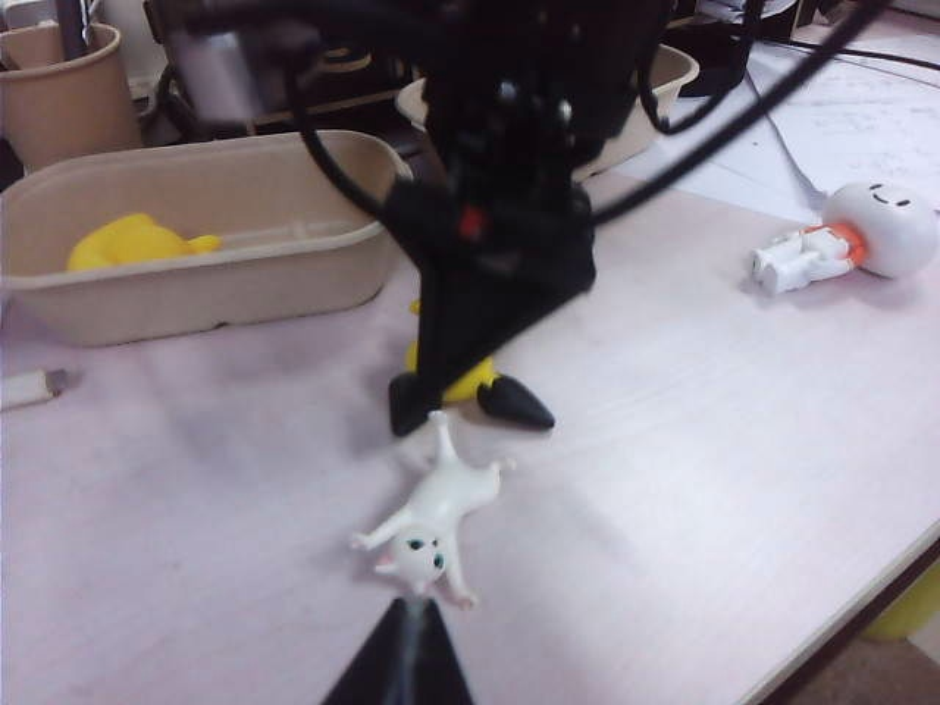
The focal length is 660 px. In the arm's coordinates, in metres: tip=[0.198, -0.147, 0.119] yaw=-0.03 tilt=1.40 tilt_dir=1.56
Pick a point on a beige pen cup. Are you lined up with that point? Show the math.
Beige pen cup: at (66, 109)
Spot straight below the gripper: below the image
Offset right in the image: about -0.197 m
Offset up in the image: about 0.271 m
Image right, in the arm's axes = (cos(yaw), sin(yaw)) = (cos(-0.03), sin(-0.03)) = (1.000, -0.030)
Image up, in the arm's axes = (-sin(yaw), cos(yaw)) = (0.030, 1.000)
Move = offset right * image right + offset up * image up = -0.197 * (1.000, -0.030) + 0.271 * (0.030, 1.000) = (-0.189, 0.277) m
Target = tip + move = (0.198, -0.147) + (-0.189, 0.277) = (0.009, 0.130) m
Distance to move = sqrt((-0.189)^2 + 0.277^2) = 0.335 m
Lined up (within 0.02 m)? 0.335 >= 0.02, so no
